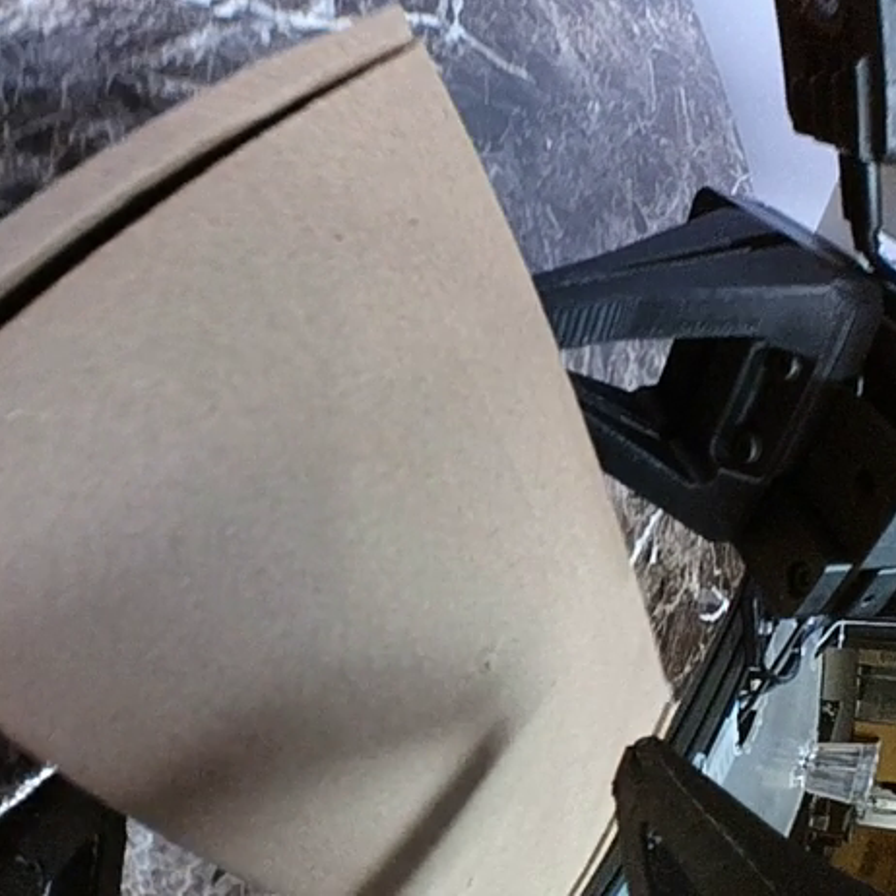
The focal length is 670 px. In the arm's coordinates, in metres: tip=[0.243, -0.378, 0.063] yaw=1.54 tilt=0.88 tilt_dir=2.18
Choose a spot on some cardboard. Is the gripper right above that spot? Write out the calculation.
Cardboard: at (249, 528)
Spot straight below the gripper: (380, 786)
Error right in the image ≈ -0.027 m
Error up in the image ≈ 0.043 m
Image right, in the arm's axes = (cos(yaw), sin(yaw)) = (cos(1.54), sin(1.54)) = (0.031, 1.000)
Image up, in the arm's axes = (-sin(yaw), cos(yaw)) = (-1.000, 0.031)
Move = error right · image right + error up · image up = -0.027 · (0.031, 1.000) + 0.043 · (-1.000, 0.031) = (-0.044, -0.026) m
New position = tip + move = (0.243, -0.378) + (-0.044, -0.026) = (0.199, -0.404) m
Length of the move = √((-0.044)² + (-0.026)²) = 0.051 m
Lined up (within 0.02 m)? 0.051 ≥ 0.02, so no
